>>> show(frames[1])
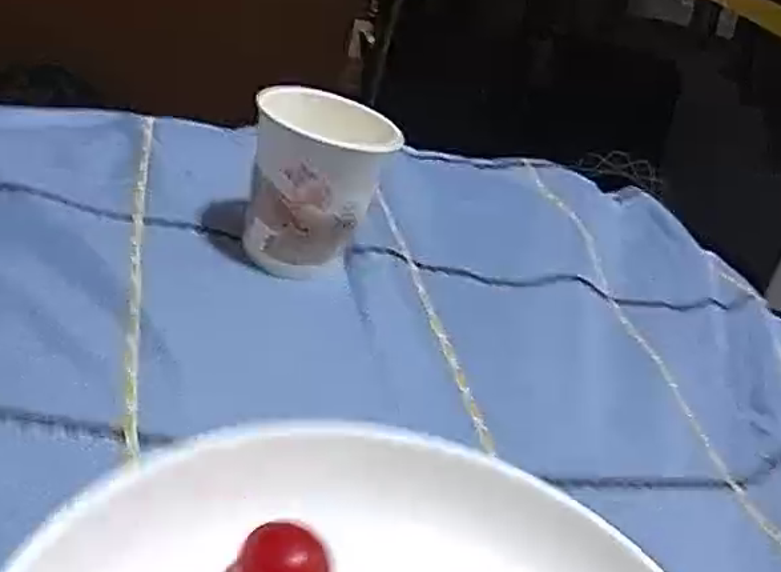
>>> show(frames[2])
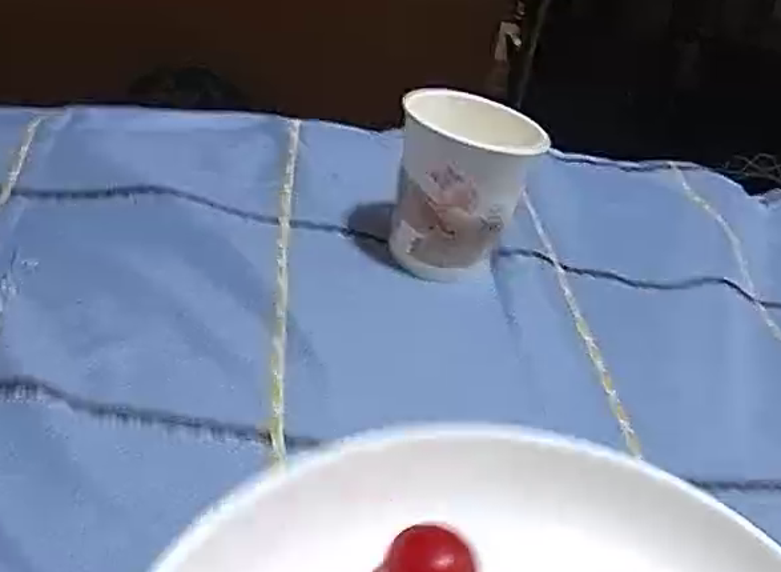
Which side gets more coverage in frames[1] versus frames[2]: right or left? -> right
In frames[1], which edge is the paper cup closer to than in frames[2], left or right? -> left
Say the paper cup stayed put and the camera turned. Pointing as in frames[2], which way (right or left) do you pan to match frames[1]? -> right
